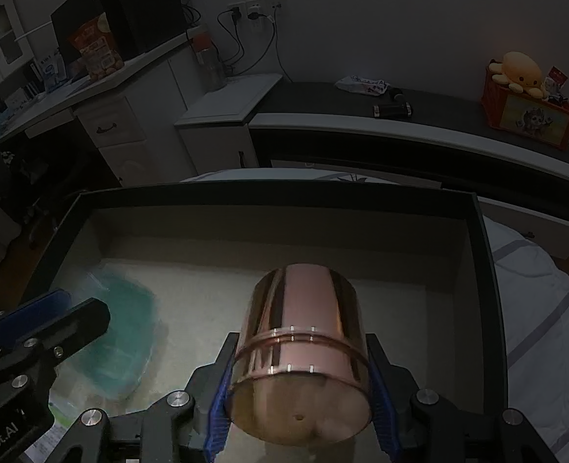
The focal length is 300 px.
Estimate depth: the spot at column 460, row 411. 6.4 cm
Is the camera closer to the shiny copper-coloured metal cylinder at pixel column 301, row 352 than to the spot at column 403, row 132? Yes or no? yes
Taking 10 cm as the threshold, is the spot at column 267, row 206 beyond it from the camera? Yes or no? yes
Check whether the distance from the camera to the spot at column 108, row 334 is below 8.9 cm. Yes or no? no
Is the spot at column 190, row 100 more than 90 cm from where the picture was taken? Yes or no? yes
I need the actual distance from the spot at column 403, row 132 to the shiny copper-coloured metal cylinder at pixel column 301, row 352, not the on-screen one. 85.4 cm
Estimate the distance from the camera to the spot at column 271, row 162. 105.3 cm
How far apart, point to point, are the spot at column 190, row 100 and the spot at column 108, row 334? 115.0 cm
